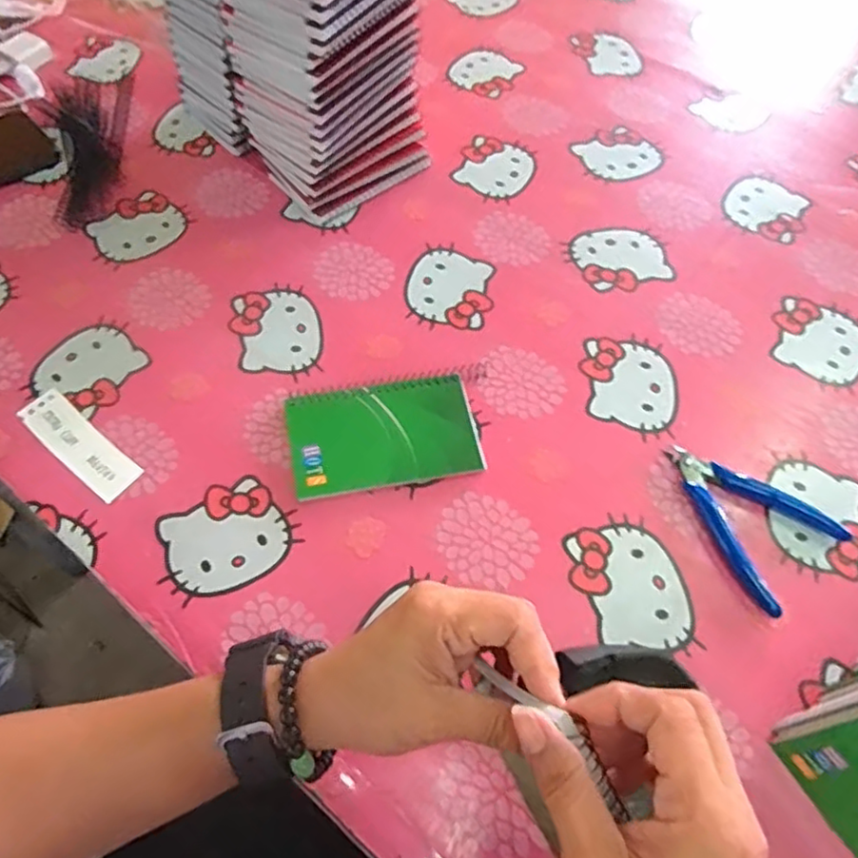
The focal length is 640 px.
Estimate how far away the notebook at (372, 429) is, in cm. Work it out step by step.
Opposite edges: (288, 452), (477, 425)
Real size parallel to the image plane ≈ 13.7 cm
Size in the image = √((477 - 288)² + (452 - 425)²) = 191 px
Depth = focal length × real size / size in the image = 640 × 13.7 / 191 = 45.9 cm
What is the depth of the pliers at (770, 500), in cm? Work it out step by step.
Opposite edges: (667, 450), (852, 539)
Real size parallel to the image plane ≈ 14.1 cm
Size in the image = √((852 - 667)² + (539 - 450)²) = 205 px
Depth = focal length × real size / size in the image = 640 × 14.1 / 205 = 44.0 cm
